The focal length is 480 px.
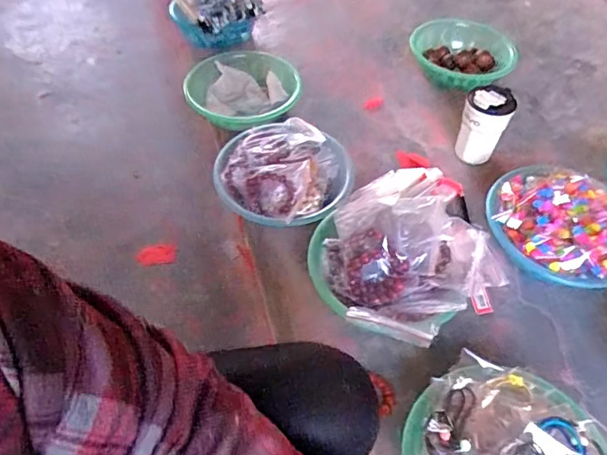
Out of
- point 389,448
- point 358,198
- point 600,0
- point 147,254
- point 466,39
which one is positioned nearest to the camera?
point 389,448

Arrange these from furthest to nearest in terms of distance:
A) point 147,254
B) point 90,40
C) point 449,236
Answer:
point 90,40 → point 147,254 → point 449,236

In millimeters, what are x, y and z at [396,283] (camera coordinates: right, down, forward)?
(129, 79, 671)

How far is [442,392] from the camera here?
595 mm

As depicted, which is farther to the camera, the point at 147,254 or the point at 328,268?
the point at 147,254

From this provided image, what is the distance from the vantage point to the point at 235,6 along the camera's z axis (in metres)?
1.143

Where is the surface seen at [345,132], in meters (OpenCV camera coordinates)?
(0.091, -0.207, 1.049)

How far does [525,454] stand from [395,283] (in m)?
0.250

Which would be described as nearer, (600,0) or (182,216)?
(182,216)

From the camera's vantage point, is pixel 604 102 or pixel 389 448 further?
pixel 604 102

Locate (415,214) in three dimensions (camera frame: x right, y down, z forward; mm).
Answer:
(164, -19, 709)

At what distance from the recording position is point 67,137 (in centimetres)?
130.7

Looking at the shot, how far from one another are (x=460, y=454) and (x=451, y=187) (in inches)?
18.47

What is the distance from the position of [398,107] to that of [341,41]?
292mm

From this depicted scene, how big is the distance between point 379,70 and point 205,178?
490 millimetres

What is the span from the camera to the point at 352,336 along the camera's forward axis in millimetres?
762

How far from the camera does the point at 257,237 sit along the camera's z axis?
0.823 meters

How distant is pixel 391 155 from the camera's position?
3.281ft

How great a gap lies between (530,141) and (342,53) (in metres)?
0.492

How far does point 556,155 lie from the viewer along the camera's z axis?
1.020m

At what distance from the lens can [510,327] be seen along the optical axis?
0.743 m

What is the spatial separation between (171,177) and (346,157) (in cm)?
50.8

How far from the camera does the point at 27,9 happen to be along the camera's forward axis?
179.6 centimetres
